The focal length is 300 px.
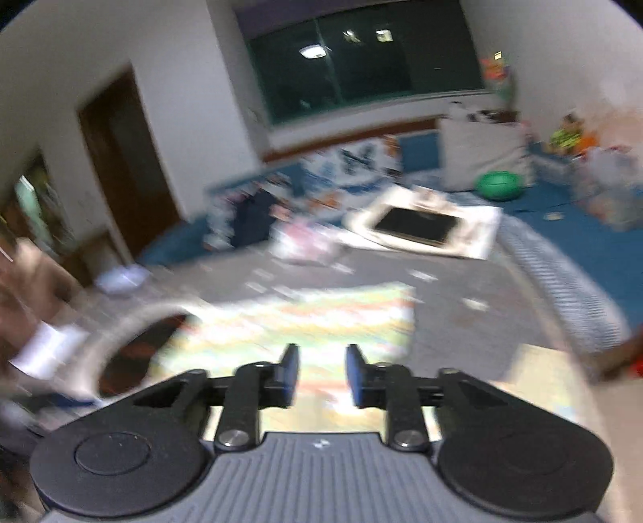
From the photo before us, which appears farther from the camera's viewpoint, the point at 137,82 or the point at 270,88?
the point at 270,88

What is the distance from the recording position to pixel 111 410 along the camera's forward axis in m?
0.053

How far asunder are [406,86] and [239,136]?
1.504m

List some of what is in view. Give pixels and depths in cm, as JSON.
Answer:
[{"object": "garment", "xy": [305, 322], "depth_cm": 37.7}]

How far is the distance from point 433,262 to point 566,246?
81.5 cm

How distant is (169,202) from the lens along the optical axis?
2.279 metres

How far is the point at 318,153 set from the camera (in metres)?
1.765

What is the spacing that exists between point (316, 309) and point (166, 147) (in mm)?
2252

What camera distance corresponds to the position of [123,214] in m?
2.374

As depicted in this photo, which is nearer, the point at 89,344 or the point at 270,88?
the point at 89,344

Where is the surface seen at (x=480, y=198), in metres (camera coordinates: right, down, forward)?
(0.853, -0.427, 1.407)

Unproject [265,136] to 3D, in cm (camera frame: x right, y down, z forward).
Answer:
(-47.2, -119.7, 228.9)

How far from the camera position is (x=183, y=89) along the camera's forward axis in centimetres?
172.0

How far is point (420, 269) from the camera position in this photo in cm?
42.0

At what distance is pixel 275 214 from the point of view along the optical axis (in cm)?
154.0

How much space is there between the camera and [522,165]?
1.389 metres

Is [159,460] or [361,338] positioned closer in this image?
[159,460]

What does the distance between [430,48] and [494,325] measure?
275.7cm
